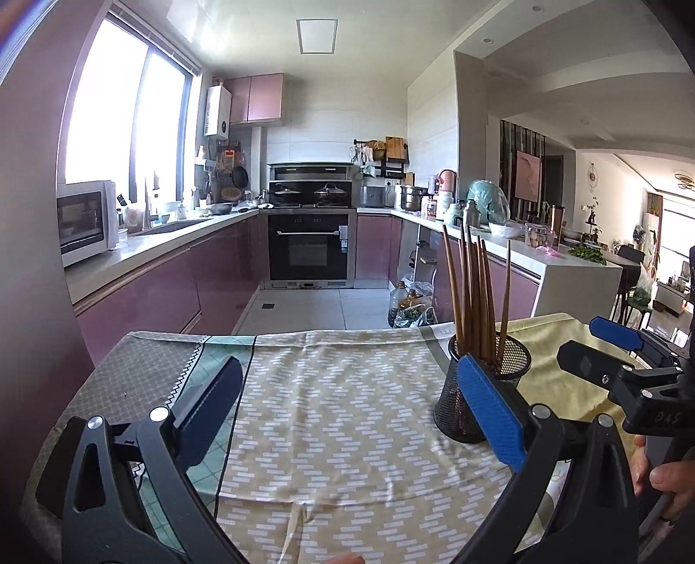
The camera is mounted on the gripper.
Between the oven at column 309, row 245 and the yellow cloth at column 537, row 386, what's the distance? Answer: ~239.7 cm
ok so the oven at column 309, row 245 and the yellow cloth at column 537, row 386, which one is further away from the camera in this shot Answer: The oven.
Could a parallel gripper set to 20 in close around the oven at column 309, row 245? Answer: no
